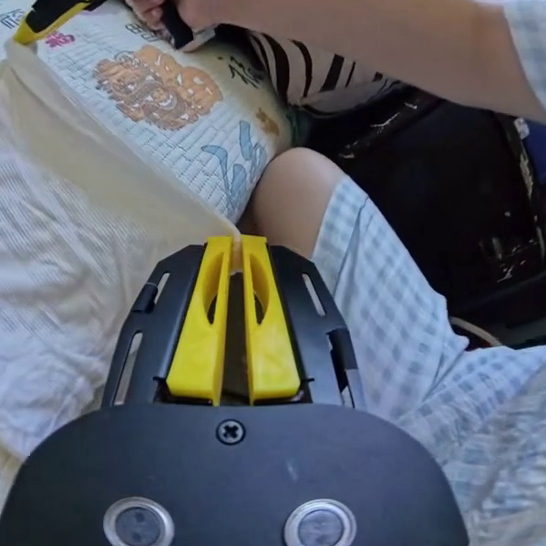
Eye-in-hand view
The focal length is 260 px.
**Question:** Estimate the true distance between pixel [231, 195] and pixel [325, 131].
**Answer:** About 40.4 cm.

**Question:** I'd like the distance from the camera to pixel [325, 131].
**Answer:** About 58.0 cm.

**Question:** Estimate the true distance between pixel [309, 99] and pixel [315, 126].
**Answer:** About 9.5 cm.

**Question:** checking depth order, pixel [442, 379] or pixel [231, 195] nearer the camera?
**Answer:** Pixel [442, 379].

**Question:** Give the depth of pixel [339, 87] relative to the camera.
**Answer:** About 44.7 cm.

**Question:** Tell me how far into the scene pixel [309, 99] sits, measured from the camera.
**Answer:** About 48.7 cm.

